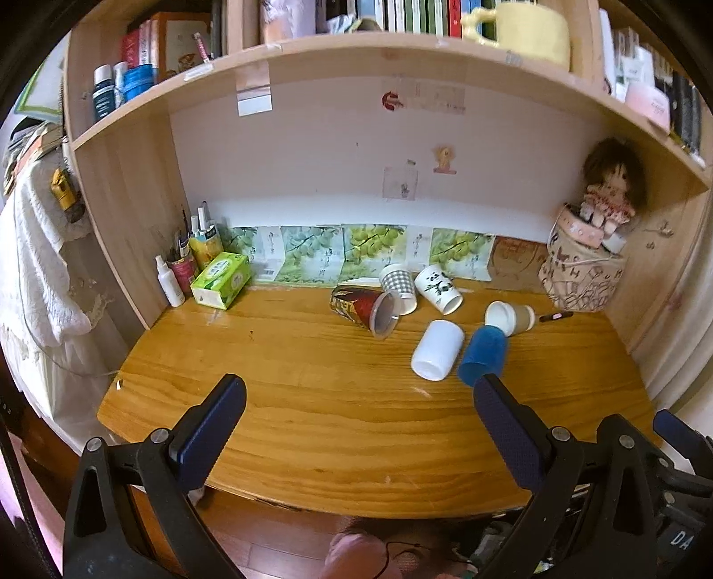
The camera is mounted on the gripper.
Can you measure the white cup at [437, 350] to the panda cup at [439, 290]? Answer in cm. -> 14.7 centimeters
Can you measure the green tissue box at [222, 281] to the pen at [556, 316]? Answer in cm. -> 72.4 centimeters
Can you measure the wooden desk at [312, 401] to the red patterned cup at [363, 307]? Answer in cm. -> 17.1 centimeters
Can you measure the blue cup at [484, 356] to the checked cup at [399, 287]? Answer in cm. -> 20.4 centimeters
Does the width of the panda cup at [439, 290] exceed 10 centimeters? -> no
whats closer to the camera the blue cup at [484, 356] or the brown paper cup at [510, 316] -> the blue cup
